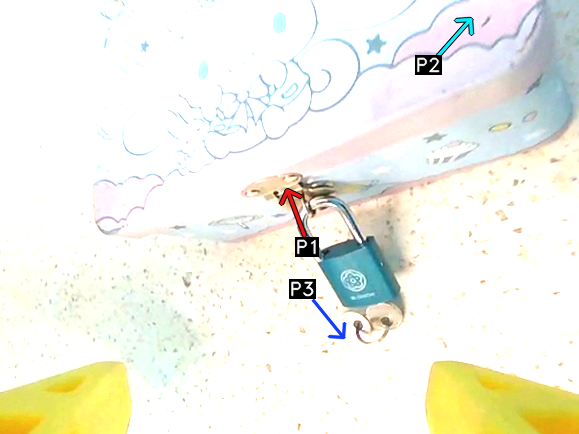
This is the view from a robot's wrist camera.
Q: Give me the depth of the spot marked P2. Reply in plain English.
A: About 111 mm.
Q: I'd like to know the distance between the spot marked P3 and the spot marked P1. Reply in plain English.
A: Looks like 77 mm.
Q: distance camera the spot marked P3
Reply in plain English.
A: 201 mm or so.
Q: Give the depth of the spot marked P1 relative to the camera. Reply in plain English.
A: It's roughly 160 mm from the lens.
